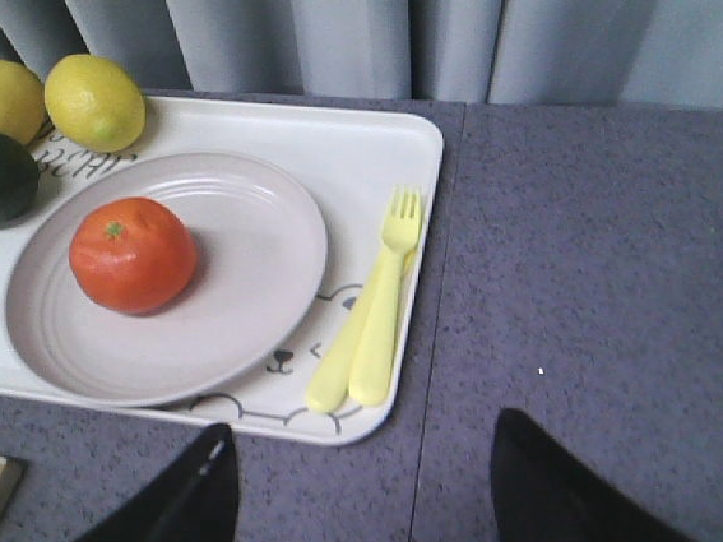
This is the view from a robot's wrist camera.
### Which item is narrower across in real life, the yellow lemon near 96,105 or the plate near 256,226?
The yellow lemon

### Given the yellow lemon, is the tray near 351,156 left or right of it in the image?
Right

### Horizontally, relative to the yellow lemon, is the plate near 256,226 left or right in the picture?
Right

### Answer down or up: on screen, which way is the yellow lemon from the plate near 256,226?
Up

